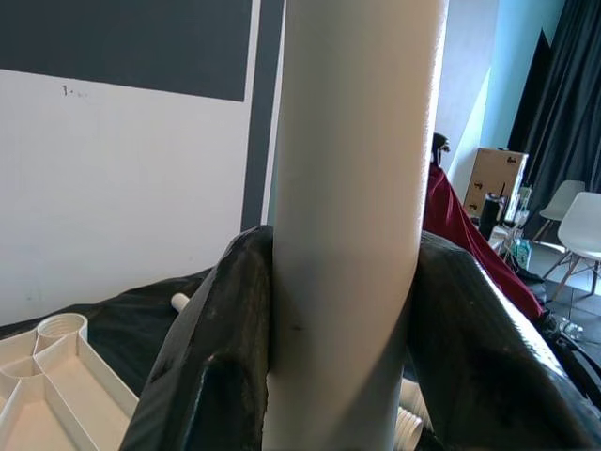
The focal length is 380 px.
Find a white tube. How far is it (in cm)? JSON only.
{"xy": [362, 58], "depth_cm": 6.6}
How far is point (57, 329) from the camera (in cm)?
48.0
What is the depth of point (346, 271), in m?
0.071
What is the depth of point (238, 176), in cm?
88.3
